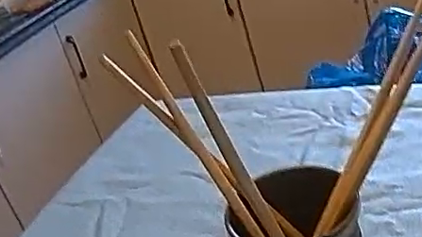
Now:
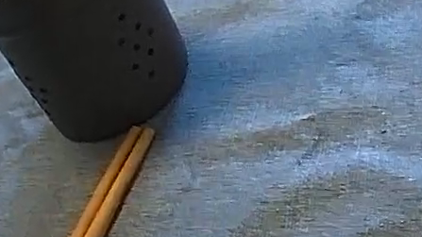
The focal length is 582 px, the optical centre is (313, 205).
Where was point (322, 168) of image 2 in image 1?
out of view
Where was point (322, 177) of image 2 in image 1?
out of view
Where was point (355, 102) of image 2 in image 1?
out of view
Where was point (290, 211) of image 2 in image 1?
out of view
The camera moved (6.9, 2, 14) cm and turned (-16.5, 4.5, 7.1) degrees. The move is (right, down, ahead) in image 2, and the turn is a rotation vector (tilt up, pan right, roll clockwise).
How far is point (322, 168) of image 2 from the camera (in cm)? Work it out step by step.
Same point in image 1: out of view, so can't triangulate
Depth ≈ 21.0 cm
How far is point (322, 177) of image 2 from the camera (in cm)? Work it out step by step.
Same point in image 1: out of view, so can't triangulate
Depth ≈ 20.8 cm
